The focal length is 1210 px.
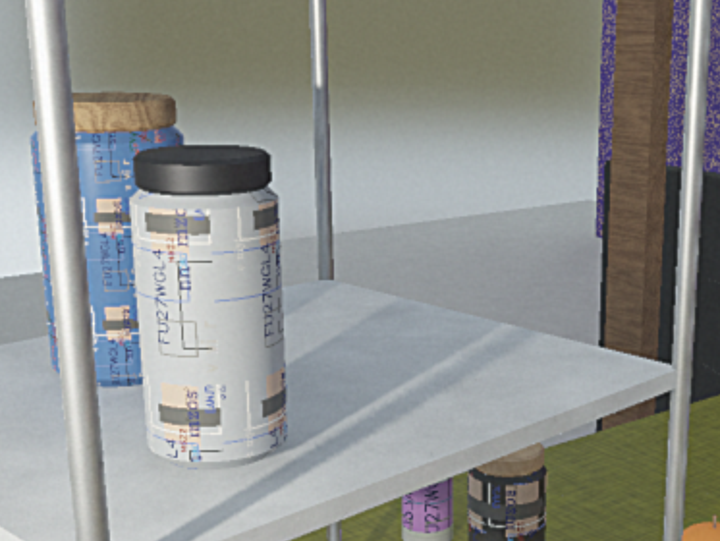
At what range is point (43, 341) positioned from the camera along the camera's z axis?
76.2cm

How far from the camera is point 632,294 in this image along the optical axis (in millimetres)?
1860

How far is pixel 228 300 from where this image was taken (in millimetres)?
527

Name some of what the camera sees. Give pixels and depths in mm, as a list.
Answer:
- jar (209, 304): 526 mm

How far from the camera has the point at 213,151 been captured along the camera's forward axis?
54.4 cm

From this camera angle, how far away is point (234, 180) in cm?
52.1
